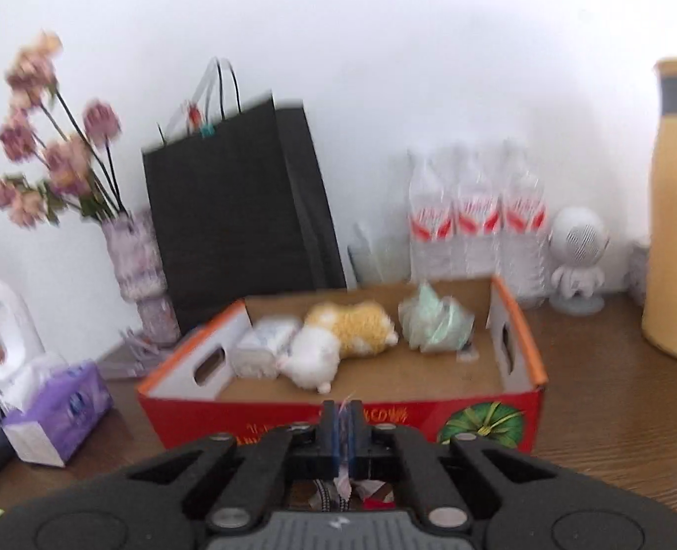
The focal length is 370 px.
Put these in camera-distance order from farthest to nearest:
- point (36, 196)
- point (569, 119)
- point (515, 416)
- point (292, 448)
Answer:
point (36, 196) → point (569, 119) → point (515, 416) → point (292, 448)

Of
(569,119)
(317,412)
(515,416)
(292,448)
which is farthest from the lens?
(569,119)

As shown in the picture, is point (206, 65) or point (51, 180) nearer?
point (51, 180)

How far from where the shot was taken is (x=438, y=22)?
41.3 centimetres

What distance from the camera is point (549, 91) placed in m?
0.40

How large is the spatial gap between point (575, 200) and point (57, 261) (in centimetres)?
113.5

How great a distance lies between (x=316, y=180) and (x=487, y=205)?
231 millimetres

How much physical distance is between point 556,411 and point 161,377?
36.1 centimetres

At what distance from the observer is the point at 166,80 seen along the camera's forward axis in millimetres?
547

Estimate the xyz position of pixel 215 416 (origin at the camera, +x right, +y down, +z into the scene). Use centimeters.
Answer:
(-9.5, 10.6, 25.7)

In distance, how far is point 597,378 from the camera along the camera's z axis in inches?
10.87

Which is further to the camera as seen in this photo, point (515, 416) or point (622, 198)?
point (622, 198)

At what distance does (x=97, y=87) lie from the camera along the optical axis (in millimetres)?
589

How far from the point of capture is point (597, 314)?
0.39 meters

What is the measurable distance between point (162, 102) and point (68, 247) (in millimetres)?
469

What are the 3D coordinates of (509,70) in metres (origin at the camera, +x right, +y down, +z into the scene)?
(0.228, -0.287, 0.408)

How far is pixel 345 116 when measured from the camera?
1.624 feet

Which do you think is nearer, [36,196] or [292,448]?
[292,448]

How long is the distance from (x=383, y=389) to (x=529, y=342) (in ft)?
0.51

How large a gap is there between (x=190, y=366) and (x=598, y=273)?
522 mm

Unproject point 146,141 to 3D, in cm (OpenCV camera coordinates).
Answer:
(-35.7, -26.1, 59.6)

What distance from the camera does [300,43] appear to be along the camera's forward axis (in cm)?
47.5

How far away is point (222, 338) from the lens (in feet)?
1.39
